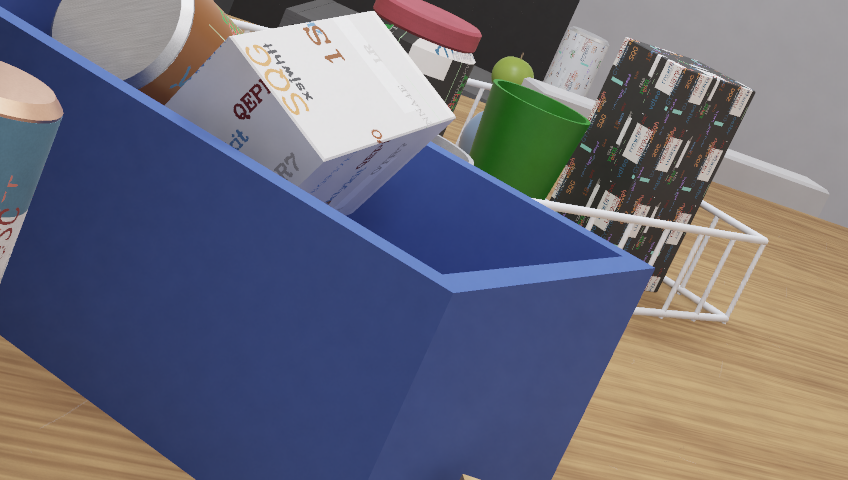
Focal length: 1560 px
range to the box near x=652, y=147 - 113.3 centimeters
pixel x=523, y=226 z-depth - 74.7 centimeters
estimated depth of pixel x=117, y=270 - 62.7 centimeters
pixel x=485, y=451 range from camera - 66.1 centimeters
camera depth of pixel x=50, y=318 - 64.5 centimeters
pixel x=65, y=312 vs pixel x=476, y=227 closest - pixel x=65, y=312
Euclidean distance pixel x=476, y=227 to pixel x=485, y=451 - 13.7 centimeters
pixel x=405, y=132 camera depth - 67.9 centimeters
